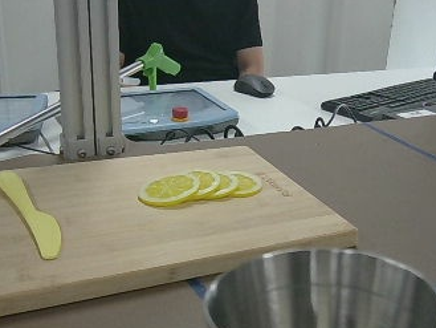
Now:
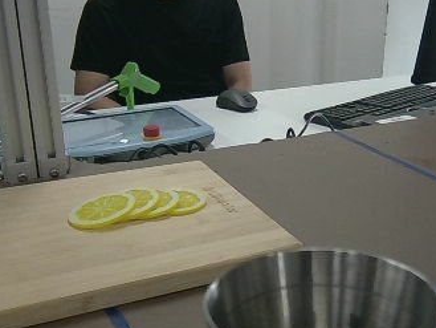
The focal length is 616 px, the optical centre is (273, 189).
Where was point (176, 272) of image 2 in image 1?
[249, 250]
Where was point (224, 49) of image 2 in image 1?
[239, 34]
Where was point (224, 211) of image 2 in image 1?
[280, 195]
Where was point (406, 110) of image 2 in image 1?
[421, 105]
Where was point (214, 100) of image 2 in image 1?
[232, 84]
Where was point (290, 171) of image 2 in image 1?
[329, 160]
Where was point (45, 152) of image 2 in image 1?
[104, 130]
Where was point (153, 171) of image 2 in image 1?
[205, 154]
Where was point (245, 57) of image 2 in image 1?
[259, 42]
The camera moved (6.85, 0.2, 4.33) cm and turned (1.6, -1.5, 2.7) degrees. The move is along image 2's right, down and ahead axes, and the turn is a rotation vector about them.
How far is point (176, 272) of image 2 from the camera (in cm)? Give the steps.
In image 1: (249, 250)
Lens distortion: small
Without the rotation = (249, 250) rotated by (-1.6, 1.5, -2.7) degrees = (268, 268)
Disparity in x = 268 - 176 = 92 px
Pixels from centre = 268 - 273 = -5 px
Depth = (focal length · move right - pixels from centre · move ahead) / disparity = (616 · 6.85 - (-5) · 4.33) / 92 = (4219.6 - (-21.65)) / 92 = 4241.25 / 92 = 46.1 cm
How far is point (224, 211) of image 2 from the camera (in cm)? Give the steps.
In image 1: (280, 195)
Lens distortion: small
Without the rotation = (280, 195) rotated by (-1.6, 1.5, -2.7) degrees = (297, 211)
Disparity in x = 297 - 224 = 73 px
Pixels from centre = 297 - 273 = 24 px
Depth = (focal length · move right - pixels from centre · move ahead) / disparity = (616 · 6.85 - 24 · 4.33) / 73 = (4219.6 - 103.92) / 73 = 4115.68 / 73 = 56.4 cm
